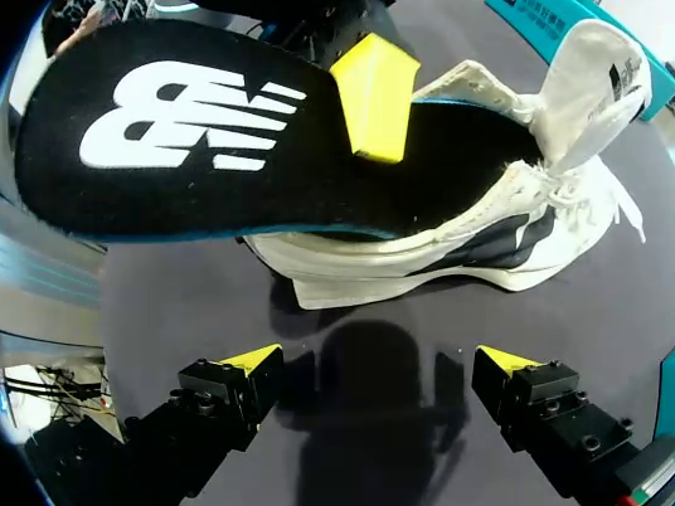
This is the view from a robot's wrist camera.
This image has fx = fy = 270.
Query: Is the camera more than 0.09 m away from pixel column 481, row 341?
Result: Yes.
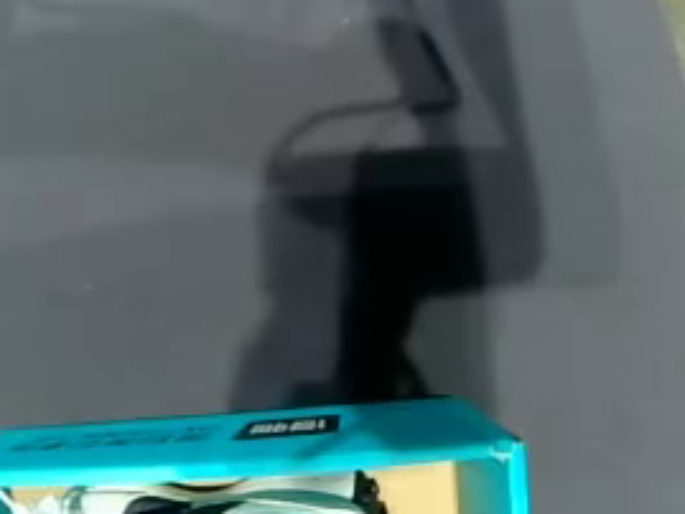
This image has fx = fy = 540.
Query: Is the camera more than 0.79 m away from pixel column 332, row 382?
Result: No.
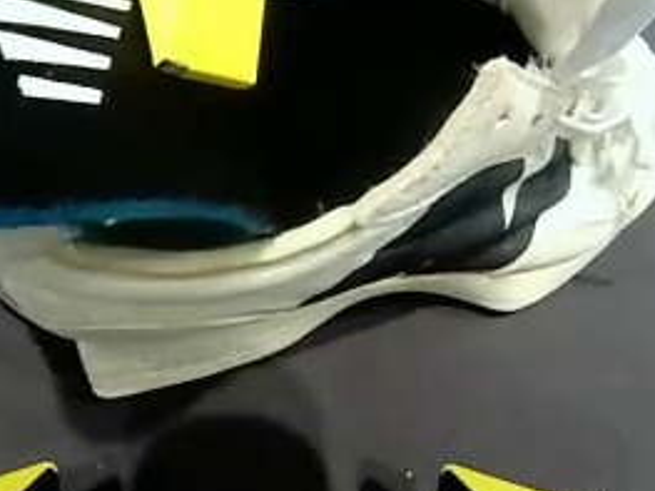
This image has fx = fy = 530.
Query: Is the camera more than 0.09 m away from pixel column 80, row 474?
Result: Yes.
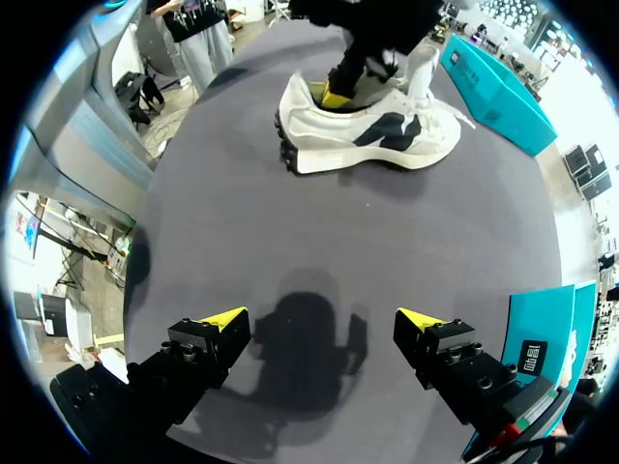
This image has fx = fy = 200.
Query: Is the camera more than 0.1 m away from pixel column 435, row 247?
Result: Yes.
